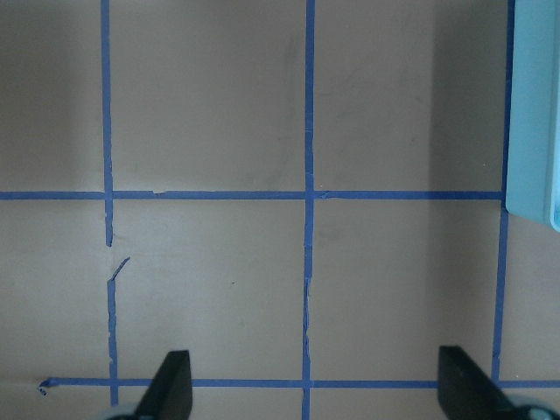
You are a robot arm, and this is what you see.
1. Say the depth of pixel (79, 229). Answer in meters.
0.503m.
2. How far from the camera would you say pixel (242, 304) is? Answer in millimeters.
510mm.
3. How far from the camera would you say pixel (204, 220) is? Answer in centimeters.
50.1cm.
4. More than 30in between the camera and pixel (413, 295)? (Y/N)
N.
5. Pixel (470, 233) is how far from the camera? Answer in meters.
0.500m.
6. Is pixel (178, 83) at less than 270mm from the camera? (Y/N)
N.
